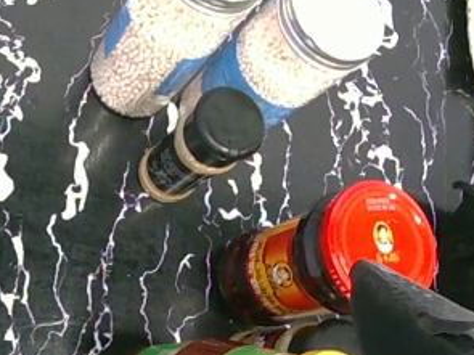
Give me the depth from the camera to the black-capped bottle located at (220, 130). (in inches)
12.9 inches
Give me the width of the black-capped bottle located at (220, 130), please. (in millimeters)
38 millimeters
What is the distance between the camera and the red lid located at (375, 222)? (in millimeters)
310 millimeters
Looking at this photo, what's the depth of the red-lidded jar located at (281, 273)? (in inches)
13.5 inches
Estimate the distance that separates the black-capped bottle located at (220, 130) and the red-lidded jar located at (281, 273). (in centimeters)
8.6 centimeters
